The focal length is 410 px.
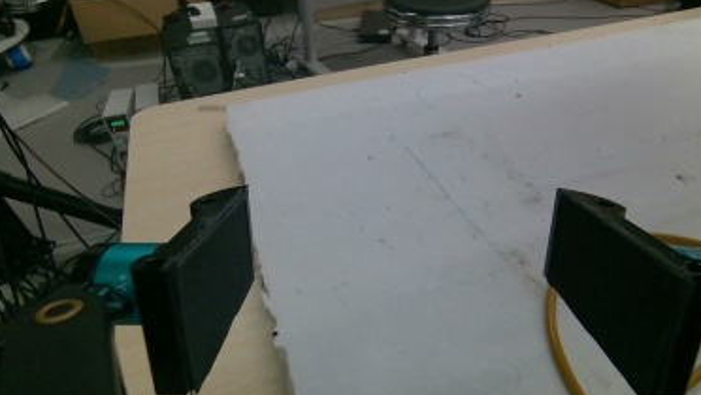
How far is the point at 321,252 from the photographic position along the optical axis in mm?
259

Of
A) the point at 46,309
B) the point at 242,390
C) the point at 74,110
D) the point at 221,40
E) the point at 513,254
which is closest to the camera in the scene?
the point at 46,309

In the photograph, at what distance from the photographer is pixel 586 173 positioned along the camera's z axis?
307mm

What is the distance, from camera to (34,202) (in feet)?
2.986

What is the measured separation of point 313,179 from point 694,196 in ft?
0.903

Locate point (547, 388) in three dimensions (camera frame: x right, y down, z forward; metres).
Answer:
(0.092, 0.089, 0.189)

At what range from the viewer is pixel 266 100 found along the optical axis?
1.350 ft

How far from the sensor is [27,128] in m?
1.681

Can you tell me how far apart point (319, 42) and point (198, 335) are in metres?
2.371

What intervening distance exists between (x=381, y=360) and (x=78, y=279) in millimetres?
156

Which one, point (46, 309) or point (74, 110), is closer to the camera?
point (46, 309)

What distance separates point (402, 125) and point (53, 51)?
2.719 metres

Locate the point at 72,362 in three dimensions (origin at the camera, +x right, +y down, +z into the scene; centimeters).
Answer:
(-3.5, 2.1, 5.3)

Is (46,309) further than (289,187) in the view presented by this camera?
No

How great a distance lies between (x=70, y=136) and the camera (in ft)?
5.342

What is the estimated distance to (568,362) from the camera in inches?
7.68

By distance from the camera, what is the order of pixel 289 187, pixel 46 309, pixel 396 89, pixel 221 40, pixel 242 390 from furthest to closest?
pixel 221 40
pixel 396 89
pixel 289 187
pixel 242 390
pixel 46 309

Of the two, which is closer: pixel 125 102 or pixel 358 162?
pixel 358 162

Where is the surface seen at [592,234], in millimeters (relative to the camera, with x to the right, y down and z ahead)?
(51, 8, 85)

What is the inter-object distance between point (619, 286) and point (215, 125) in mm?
395

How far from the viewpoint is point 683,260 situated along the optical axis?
6.7 centimetres

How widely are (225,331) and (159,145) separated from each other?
354 millimetres

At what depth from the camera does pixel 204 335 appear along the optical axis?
0.076 metres
